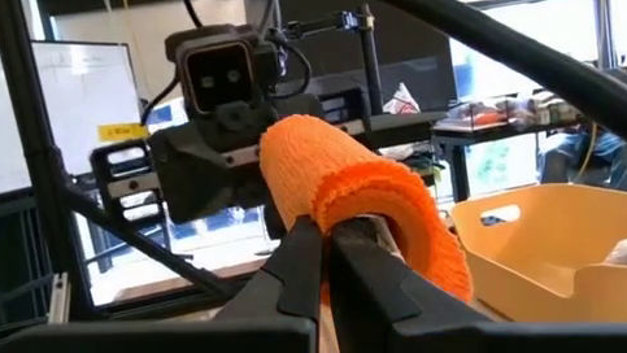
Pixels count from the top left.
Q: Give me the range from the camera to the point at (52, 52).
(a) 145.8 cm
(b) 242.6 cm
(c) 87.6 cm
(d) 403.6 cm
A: b
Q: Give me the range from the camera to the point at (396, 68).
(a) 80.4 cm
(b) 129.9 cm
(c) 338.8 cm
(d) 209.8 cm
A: c
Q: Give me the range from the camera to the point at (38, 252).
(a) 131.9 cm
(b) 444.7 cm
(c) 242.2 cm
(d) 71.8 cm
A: c
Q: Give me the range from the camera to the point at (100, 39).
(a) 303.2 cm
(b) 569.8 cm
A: a
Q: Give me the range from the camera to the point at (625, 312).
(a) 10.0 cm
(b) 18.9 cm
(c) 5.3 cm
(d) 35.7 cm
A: d
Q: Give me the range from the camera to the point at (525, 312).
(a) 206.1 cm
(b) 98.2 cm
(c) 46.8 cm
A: c
